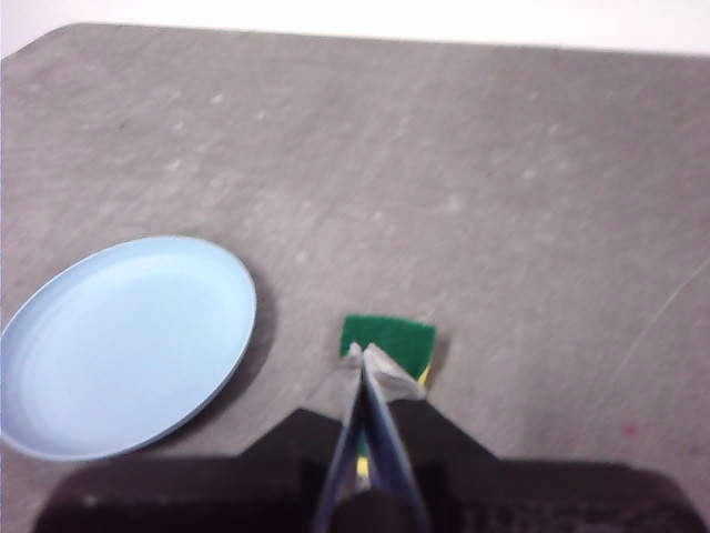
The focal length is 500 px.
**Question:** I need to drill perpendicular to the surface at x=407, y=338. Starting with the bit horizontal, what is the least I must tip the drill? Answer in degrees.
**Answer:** 70 degrees

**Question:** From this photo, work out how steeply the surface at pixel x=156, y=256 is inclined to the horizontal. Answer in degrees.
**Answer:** 37 degrees

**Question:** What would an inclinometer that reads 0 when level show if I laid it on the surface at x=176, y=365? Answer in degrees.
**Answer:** 1 degree

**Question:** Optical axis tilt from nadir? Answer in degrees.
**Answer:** 43 degrees

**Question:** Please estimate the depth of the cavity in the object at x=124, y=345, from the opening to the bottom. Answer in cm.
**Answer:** 2.3 cm

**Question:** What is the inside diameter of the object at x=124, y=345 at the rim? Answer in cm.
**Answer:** 18.8 cm

